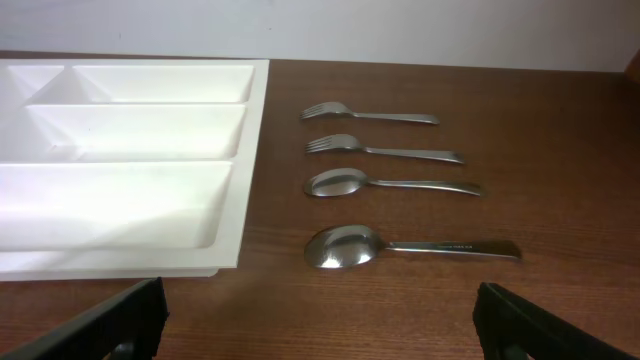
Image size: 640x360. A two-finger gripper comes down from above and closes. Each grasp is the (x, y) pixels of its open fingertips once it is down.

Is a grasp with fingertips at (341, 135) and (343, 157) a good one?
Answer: Yes

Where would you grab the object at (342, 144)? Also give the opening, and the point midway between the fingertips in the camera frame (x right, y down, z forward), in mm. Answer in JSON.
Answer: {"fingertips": [[342, 132], [353, 162]], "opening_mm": 62, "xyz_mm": [37, -39, 393]}

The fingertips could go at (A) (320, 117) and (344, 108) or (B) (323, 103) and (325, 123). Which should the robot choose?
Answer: B

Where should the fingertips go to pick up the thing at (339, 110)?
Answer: [[320, 126], [321, 101]]

